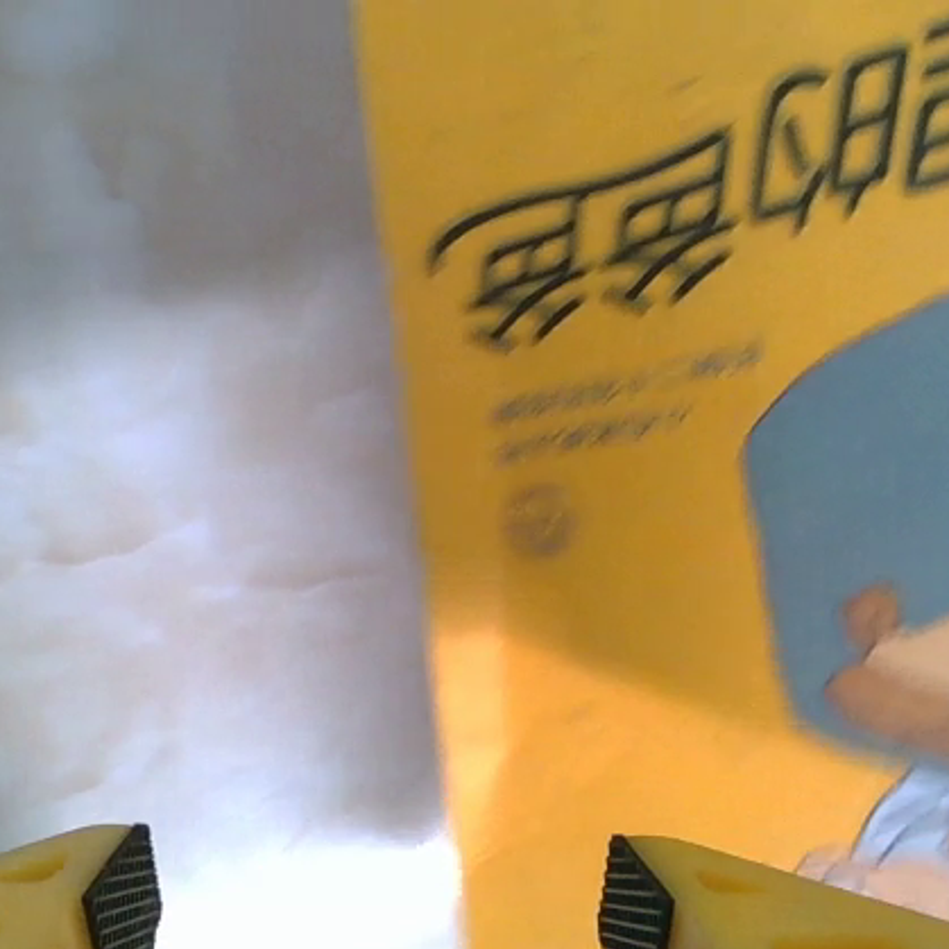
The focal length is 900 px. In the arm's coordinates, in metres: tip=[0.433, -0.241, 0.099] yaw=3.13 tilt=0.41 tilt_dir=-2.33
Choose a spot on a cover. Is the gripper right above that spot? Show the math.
Cover: at (685, 454)
Spot straight below the gripper: (259, 661)
Error right in the image ≈ 0.043 m
Error up in the image ≈ 0.044 m
Image right, in the arm's axes = (cos(yaw), sin(yaw)) = (cos(3.13), sin(3.13)) = (-1.000, 0.012)
Image up, in the arm's axes = (-sin(yaw), cos(yaw)) = (-0.012, -1.000)
Move = error right * image right + error up * image up = 0.043 * (-1.000, 0.012) + 0.044 * (-0.012, -1.000) = (-0.044, -0.043) m
Target = tip + move = (0.433, -0.241) + (-0.044, -0.043) = (0.389, -0.284) m
Distance to move = sqrt((-0.044)^2 + (-0.043)^2) = 0.062 m
Lined up (within 0.02 m)? 0.062 >= 0.02, so no
